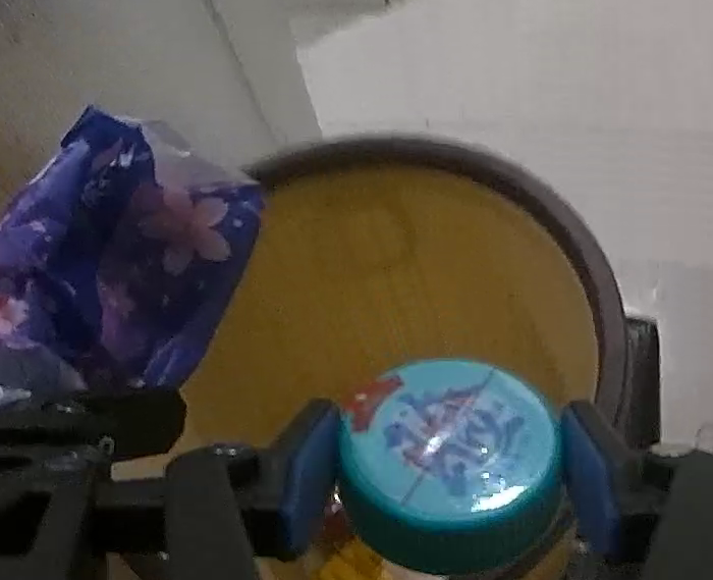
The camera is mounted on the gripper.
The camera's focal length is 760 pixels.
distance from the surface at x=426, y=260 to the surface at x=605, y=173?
0.642 m.
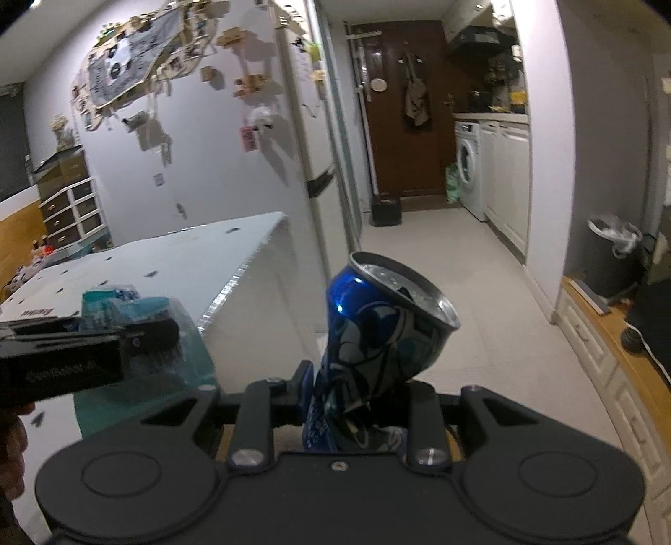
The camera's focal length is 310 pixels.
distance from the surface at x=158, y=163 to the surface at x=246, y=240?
1.013 m.
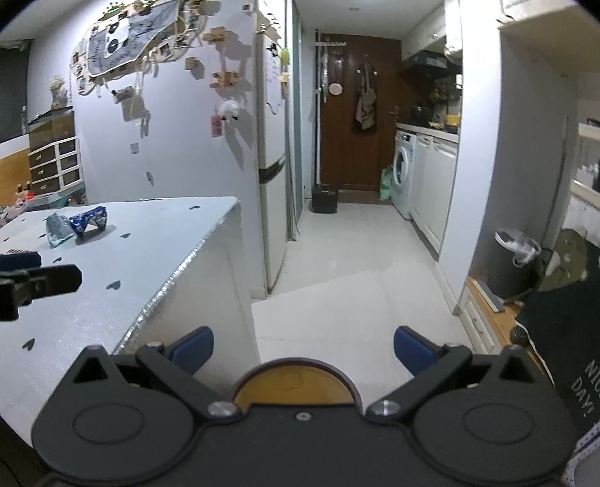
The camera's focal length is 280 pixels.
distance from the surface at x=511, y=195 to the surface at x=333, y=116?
2.352 m.
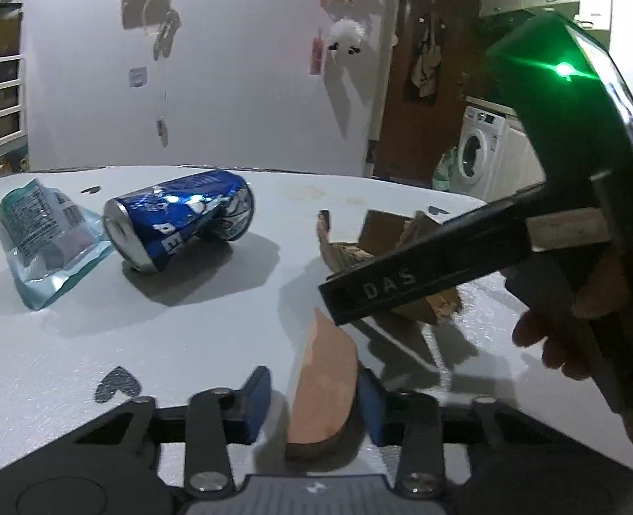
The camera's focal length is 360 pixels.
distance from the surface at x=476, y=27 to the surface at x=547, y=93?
3.318 m.
